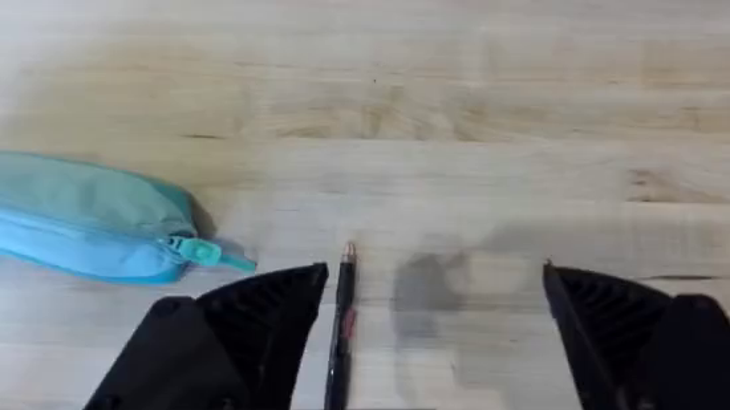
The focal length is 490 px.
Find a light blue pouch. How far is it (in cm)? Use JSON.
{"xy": [96, 220], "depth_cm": 32.6}
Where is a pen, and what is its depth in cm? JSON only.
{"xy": [343, 320], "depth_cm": 38.8}
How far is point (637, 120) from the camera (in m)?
0.389
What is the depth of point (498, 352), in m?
0.382
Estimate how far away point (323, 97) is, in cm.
41.1
